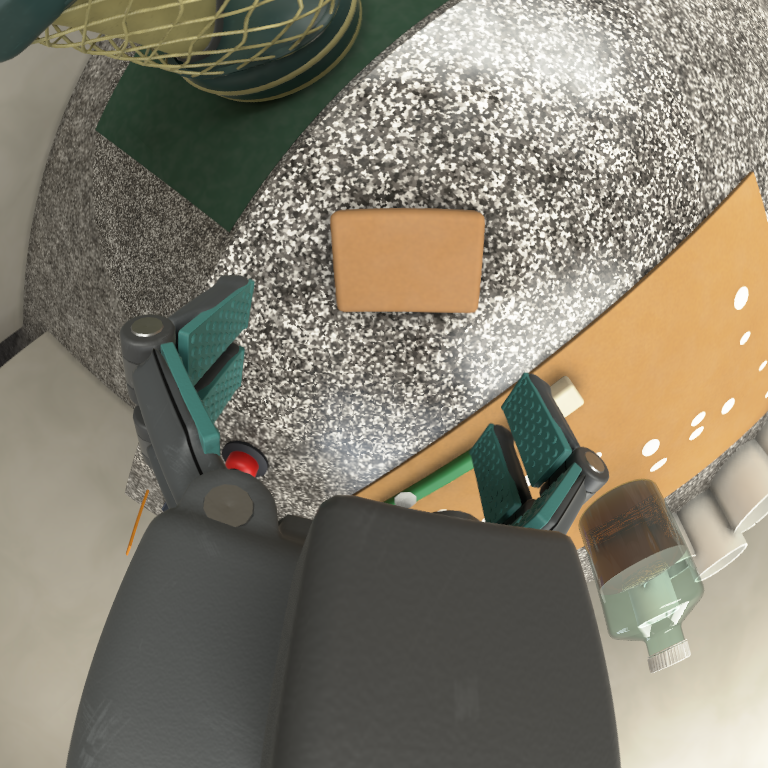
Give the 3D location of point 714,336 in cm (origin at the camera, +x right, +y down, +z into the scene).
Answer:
(47.3, -6.8, 30.6)

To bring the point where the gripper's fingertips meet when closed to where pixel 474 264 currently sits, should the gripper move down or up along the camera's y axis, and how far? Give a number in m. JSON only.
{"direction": "up", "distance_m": 0.106}

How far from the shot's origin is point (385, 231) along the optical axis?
27.2cm

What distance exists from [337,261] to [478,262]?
129mm

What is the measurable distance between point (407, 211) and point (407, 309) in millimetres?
93

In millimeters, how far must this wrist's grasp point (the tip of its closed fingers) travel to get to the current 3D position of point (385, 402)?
278

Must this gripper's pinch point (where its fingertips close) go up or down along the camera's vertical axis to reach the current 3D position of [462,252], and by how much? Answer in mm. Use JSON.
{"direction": "up", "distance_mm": 115}

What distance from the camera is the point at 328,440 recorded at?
45.6cm

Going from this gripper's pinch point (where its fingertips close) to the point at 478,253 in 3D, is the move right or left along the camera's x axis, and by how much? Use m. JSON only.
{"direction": "right", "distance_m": 0.088}

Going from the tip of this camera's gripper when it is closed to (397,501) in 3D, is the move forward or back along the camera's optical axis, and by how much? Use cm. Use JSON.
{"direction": "back", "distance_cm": 10.3}

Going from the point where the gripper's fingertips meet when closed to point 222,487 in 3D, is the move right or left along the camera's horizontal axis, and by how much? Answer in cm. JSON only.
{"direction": "left", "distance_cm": 2.3}

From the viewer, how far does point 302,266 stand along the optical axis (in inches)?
12.63

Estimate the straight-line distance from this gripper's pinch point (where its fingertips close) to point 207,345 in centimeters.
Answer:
6.8

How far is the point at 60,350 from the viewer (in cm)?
125.3

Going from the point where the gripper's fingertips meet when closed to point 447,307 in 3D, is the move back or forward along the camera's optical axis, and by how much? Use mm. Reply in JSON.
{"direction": "forward", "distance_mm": 173}

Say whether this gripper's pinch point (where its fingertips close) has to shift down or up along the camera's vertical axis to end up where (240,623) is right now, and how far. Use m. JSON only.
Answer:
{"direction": "down", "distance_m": 0.032}

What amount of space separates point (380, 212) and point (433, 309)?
10.4 centimetres

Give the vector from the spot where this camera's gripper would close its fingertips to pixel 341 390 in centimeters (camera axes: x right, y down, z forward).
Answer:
(-4.9, 1.1, 27.0)

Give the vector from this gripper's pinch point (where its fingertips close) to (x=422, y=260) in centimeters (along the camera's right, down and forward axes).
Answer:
(3.7, -10.8, 14.9)

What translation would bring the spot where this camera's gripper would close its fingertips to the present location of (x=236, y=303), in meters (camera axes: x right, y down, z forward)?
(-0.046, -0.024, -0.034)
